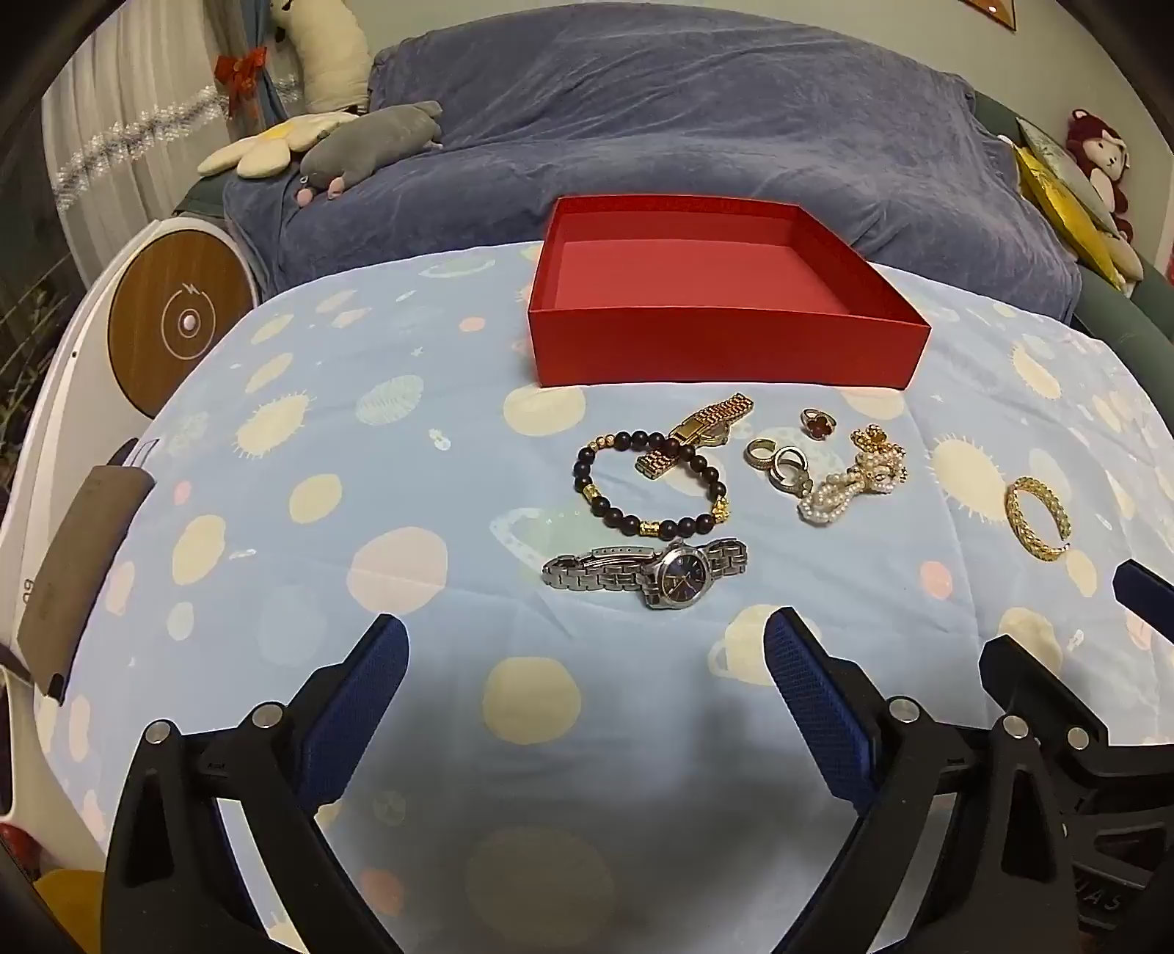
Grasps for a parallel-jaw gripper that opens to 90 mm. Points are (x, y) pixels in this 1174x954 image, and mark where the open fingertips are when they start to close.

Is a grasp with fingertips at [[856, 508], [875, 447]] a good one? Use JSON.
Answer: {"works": false, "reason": "slips"}

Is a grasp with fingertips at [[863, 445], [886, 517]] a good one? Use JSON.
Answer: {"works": true}

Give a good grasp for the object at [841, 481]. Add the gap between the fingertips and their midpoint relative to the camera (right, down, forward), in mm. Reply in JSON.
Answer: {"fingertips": [[844, 459], [878, 507]], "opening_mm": 32, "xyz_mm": [131, -6, 192]}

